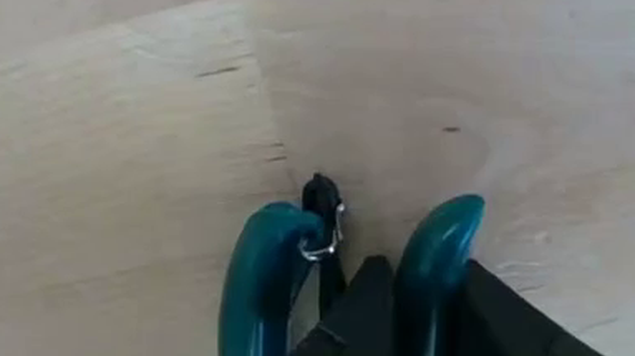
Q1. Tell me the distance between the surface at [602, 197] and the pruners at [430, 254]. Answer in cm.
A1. Approximately 3.4 cm.

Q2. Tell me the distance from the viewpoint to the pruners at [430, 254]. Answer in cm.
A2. Approximately 9.2 cm.

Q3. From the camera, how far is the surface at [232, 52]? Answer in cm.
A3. Approximately 9.5 cm.

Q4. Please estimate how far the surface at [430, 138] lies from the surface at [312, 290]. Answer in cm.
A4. Approximately 3.7 cm.

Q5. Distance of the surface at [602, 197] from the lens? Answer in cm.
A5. Approximately 9.3 cm.

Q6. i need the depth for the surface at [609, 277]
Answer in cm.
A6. Approximately 9.7 cm.

